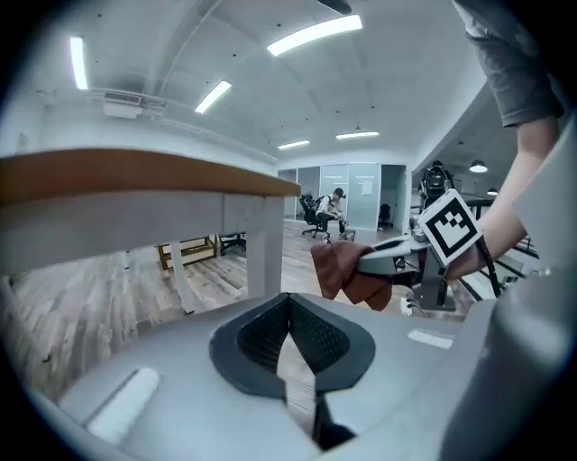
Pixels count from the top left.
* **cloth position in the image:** (346, 272)
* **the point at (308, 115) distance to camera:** 11.8 ft
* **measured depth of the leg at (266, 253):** 0.8 ft
